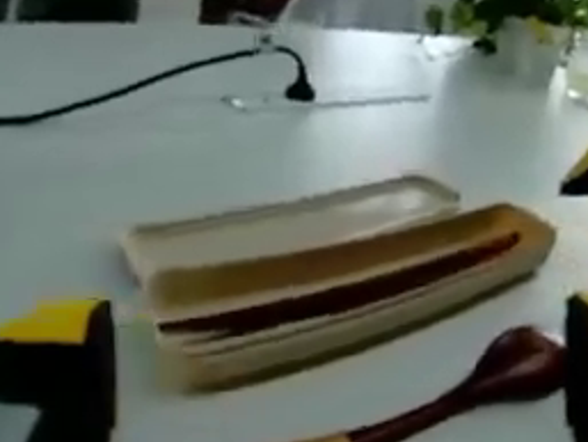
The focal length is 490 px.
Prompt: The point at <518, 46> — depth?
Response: 34.5 inches

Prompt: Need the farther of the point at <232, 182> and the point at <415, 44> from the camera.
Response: the point at <415, 44>

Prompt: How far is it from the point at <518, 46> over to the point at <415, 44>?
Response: 13.9 inches

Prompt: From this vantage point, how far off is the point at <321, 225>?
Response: 12.2 inches

